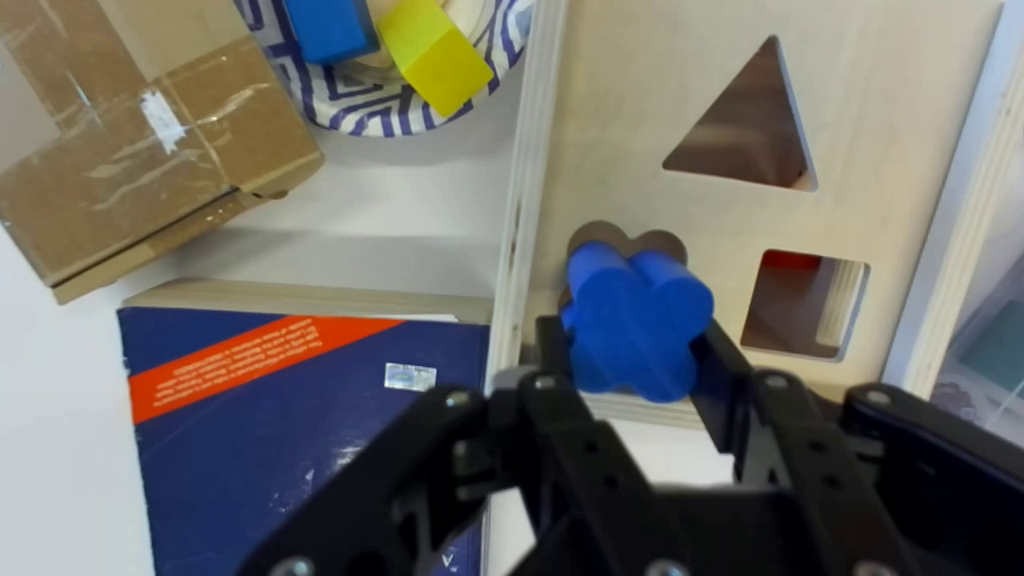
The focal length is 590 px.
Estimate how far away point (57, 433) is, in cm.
36.4
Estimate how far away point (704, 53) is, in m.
0.17
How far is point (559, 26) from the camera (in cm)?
16.3
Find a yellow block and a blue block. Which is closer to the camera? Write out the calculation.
Yellow block: at (442, 66), depth ≈ 24.4 cm
Blue block: at (638, 313), depth ≈ 15.1 cm
Depths: 15.1 < 24.4
Answer: blue block
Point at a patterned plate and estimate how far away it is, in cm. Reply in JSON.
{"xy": [357, 98], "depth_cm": 28.3}
